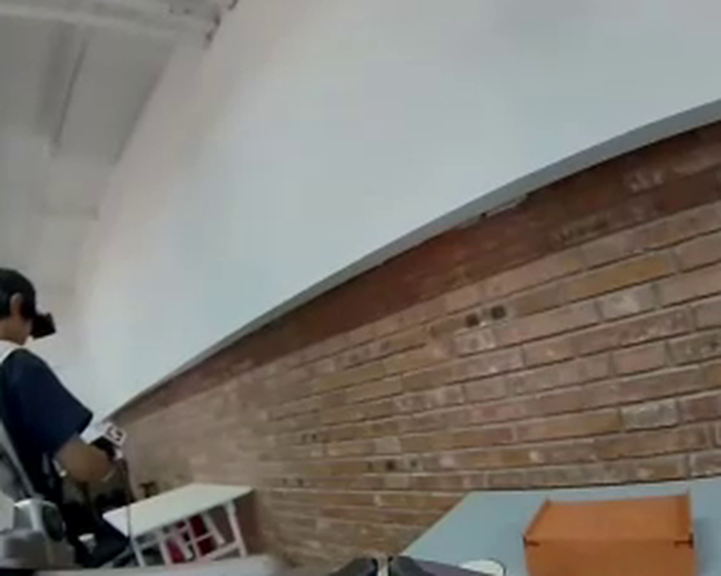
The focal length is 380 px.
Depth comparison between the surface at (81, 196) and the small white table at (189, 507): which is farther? The surface at (81, 196).
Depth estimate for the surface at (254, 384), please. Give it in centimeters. 155 cm.
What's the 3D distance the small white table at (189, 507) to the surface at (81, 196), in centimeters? 270 cm.
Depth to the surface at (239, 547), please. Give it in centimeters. 145 cm.
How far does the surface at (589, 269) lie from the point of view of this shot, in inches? 28 in.
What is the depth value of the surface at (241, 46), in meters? 1.41 m.
